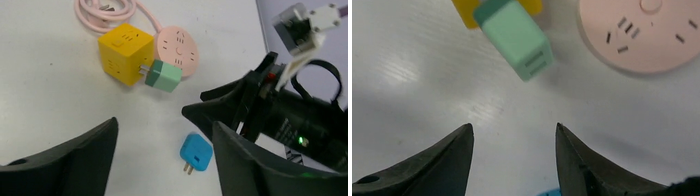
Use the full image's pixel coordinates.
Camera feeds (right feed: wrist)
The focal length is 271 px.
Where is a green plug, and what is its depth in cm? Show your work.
Position in the image: (516, 37)
Endpoints: (496, 48), (532, 19)
Size in the image = √((532 − 496)² + (48 − 19)²) = 46 px
Actual size ≈ 2.5 cm
Depth = focal length × actual size / size in the image = 271 × 2.5 / 46 = 14.7 cm
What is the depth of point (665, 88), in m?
0.226
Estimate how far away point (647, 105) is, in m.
0.230
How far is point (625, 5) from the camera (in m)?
0.193
